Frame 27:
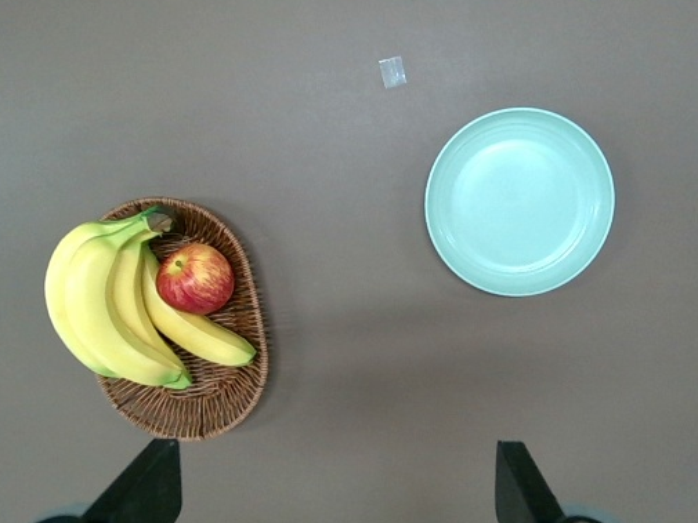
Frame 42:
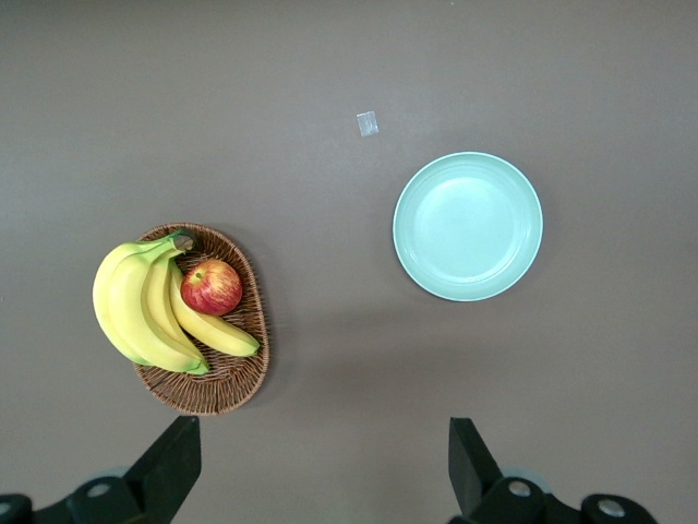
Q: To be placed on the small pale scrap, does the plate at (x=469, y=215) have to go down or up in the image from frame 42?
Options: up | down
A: up
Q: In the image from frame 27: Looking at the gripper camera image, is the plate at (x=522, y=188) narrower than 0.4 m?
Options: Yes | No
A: Yes
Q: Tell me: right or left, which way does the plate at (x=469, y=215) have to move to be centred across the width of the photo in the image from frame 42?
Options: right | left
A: left
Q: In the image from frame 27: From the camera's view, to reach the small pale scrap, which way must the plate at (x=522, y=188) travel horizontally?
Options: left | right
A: left
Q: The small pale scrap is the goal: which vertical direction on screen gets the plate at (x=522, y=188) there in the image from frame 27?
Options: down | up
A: up
